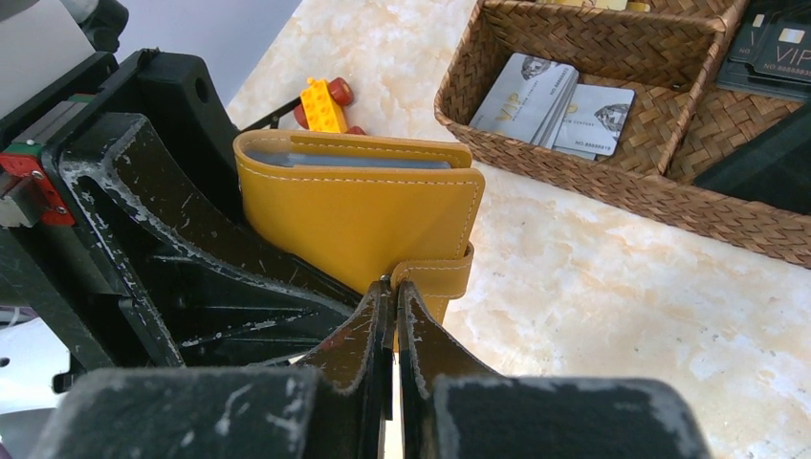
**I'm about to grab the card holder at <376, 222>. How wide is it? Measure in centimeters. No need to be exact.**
7

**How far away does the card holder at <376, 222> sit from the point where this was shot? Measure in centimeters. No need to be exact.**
13

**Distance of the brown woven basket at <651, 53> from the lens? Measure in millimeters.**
268

